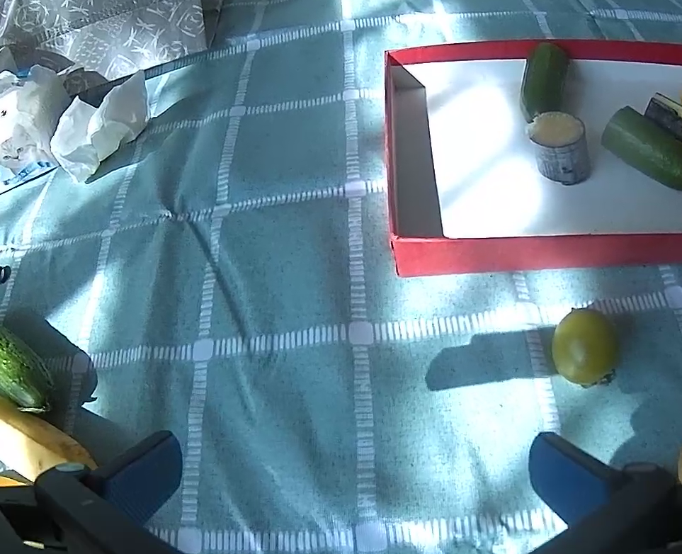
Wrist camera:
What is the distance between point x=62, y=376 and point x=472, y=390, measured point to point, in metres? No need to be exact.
0.25 m
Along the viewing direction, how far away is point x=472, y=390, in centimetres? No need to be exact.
25 cm
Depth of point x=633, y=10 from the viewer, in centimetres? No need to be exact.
42 cm
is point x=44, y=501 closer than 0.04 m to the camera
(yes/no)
no
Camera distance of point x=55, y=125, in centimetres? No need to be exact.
41 cm
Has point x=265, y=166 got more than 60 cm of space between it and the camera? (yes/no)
no
